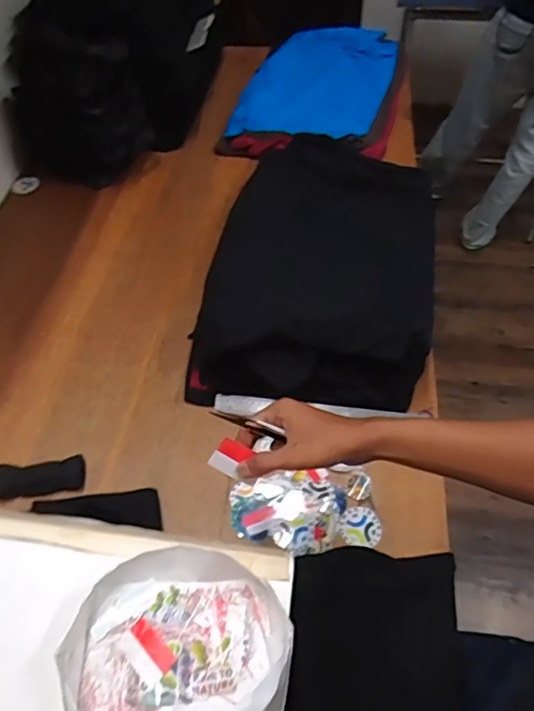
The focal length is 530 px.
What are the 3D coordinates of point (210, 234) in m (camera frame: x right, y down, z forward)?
(-0.111, -0.237, 1.033)

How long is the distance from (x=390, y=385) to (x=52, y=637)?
1.734 ft

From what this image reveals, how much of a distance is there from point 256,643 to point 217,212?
32.33 inches

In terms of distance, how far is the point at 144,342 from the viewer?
0.917m

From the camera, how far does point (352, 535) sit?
2.357 ft

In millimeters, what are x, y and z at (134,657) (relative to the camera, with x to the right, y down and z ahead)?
(-121, 275, 480)

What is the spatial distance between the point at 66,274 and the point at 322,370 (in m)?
0.545

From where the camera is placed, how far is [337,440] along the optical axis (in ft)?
1.695

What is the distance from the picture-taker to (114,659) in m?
0.483

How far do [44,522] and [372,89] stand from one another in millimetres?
1201

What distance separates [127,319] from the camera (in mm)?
943

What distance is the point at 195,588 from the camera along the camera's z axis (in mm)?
525

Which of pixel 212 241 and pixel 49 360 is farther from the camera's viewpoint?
pixel 212 241

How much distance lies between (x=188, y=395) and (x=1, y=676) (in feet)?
1.448

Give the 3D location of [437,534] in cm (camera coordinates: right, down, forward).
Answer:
(23.2, 24.4, 72.1)

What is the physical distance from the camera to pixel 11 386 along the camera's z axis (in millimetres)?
884

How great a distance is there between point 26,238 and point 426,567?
94.0cm

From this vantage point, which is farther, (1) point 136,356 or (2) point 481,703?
(1) point 136,356

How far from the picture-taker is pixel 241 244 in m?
0.974

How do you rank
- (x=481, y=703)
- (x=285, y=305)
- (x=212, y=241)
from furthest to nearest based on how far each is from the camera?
(x=212, y=241), (x=285, y=305), (x=481, y=703)

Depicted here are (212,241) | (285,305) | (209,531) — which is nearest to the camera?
(209,531)

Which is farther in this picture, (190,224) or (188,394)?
(190,224)

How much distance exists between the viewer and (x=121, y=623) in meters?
0.499
